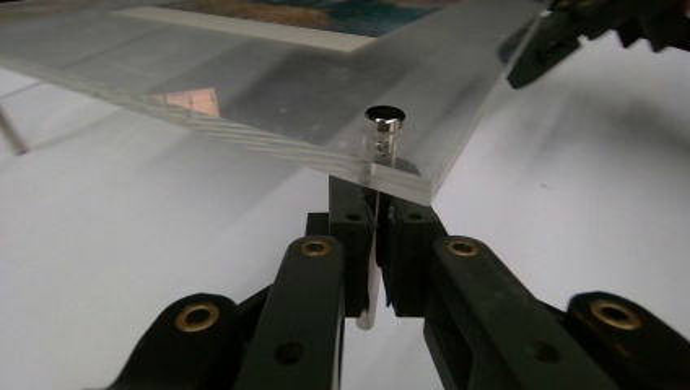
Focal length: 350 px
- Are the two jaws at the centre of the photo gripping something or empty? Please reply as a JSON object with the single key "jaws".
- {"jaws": "gripping something"}
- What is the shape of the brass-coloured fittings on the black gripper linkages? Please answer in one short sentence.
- The fittings are ring-shaped.
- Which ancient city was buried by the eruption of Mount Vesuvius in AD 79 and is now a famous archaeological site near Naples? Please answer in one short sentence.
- The city was Pompeii.
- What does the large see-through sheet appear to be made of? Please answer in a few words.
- Clear acrylic or similar plastic
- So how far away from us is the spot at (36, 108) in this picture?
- 8.7 inches
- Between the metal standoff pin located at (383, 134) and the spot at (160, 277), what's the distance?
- 4.9 inches
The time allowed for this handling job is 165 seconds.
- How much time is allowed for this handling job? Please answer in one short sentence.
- The time allowed is 165 seconds.
